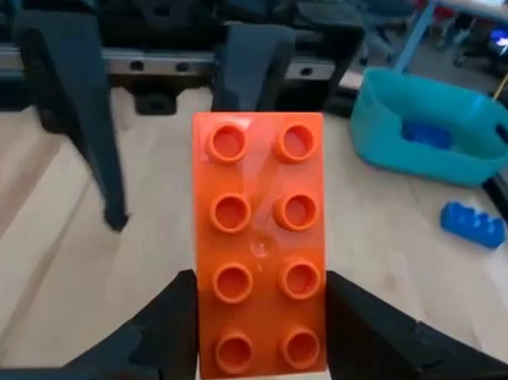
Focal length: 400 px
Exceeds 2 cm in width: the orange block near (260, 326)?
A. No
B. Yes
B.

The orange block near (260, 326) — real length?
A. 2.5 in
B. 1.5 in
A.

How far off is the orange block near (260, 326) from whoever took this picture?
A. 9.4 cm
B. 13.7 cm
A.

